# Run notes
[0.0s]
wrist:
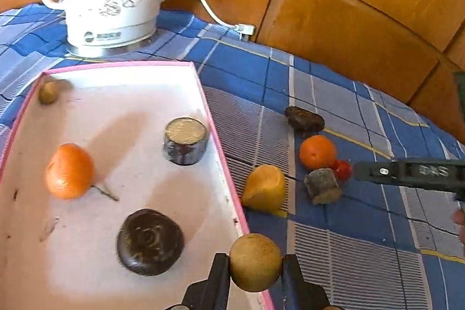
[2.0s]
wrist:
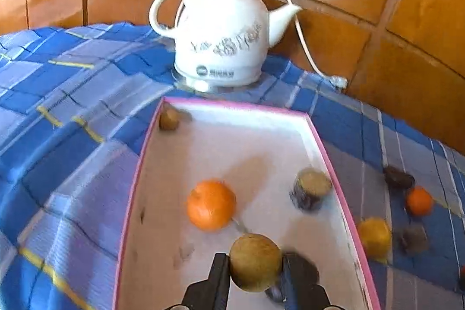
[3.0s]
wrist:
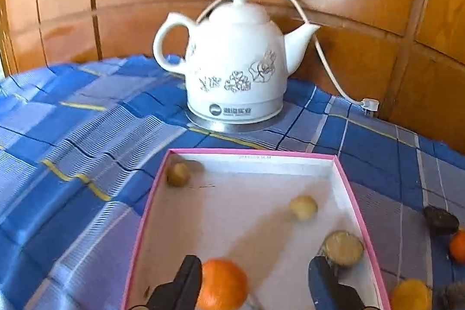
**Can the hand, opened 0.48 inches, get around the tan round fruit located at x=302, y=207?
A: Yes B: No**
B

